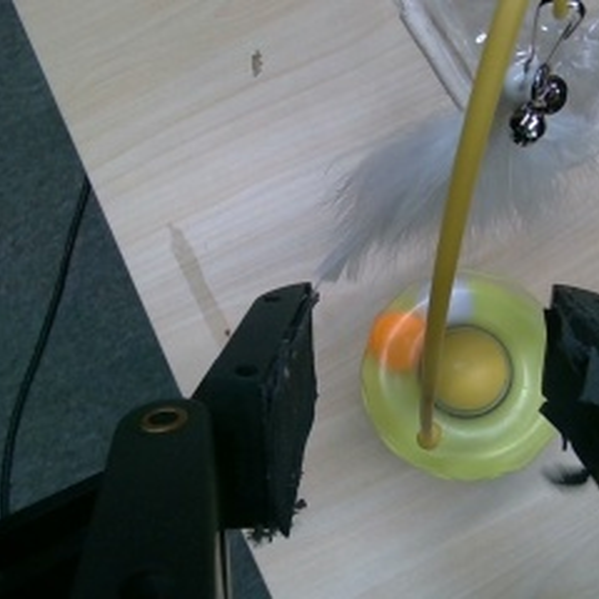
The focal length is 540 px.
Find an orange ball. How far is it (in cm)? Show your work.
Position in the image: (398, 333)
Opposite edges: (392, 367), (400, 313)
Apparent size = √((400 − 392)² + (367 − 313)²) = 55 px
Real size ≈ 2.3 cm
Depth = focal length × real size ÷ apparent size = 540 × 2.3 ÷ 55 = 22.6 cm
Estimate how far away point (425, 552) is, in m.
0.260
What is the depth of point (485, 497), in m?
0.263
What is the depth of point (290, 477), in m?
0.087
